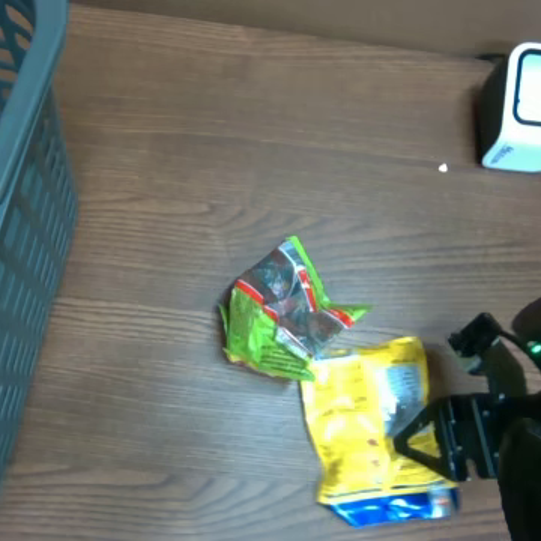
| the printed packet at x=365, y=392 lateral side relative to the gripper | Right. |
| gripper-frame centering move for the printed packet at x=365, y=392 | 5.1 inches to the right / 10.0 inches down. |
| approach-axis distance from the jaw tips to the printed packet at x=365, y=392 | 12.5 inches. |
